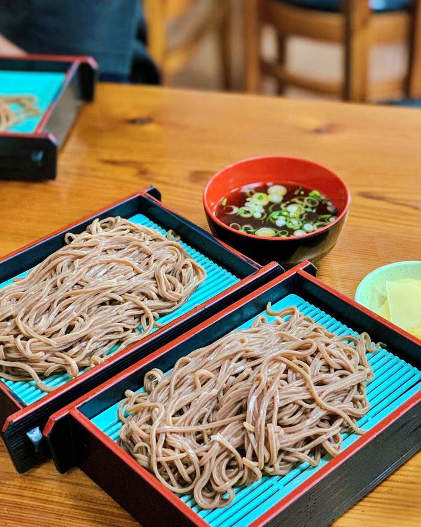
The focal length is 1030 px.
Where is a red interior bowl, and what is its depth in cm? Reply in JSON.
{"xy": [280, 176], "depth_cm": 88.7}
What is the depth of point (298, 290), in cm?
79.1
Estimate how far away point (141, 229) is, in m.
0.84
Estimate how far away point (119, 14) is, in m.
1.24
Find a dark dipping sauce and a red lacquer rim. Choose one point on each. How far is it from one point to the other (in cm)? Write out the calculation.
Dark dipping sauce: at (276, 209), depth ≈ 85.8 cm
Red lacquer rim: at (274, 238), depth ≈ 79.6 cm
Offset across the image ≈ 2.6 cm
Depth offset = 85.8 − 79.6 = 6.2 cm
Straight-line distance = √(offset across the image² + depth offset²) = √(2.6² + 6.2²) = 6.7 cm
